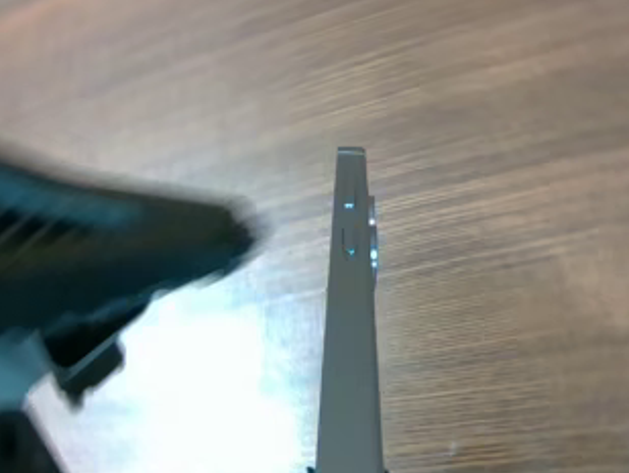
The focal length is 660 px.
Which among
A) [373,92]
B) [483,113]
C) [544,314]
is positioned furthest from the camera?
[373,92]

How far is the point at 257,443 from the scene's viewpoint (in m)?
0.38

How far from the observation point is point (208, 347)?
0.41 meters

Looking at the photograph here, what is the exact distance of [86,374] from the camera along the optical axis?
202mm

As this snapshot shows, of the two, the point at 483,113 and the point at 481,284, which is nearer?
the point at 481,284

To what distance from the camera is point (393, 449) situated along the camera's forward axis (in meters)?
0.35

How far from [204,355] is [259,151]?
0.13 metres

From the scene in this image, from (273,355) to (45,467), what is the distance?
0.23 m

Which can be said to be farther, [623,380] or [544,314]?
[544,314]

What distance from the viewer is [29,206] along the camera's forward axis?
0.368 feet

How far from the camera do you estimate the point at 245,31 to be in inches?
18.20

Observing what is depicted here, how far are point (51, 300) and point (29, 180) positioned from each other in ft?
0.10

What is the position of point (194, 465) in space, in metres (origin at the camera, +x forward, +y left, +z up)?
(0.389, 0.071, -0.136)

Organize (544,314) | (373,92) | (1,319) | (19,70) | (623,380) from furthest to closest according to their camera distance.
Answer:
(19,70) → (373,92) → (544,314) → (623,380) → (1,319)

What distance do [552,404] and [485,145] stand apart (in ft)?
0.48

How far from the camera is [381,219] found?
15.20 inches

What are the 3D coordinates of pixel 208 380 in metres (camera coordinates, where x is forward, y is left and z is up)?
(0.401, 0.064, -0.087)

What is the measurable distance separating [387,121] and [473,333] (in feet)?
0.45

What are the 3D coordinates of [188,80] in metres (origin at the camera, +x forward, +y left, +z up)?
(0.471, 0.087, 0.108)

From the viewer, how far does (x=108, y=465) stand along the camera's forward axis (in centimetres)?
41.2

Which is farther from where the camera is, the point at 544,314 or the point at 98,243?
the point at 544,314

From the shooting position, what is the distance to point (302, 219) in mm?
405

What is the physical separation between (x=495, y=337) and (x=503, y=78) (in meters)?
0.15
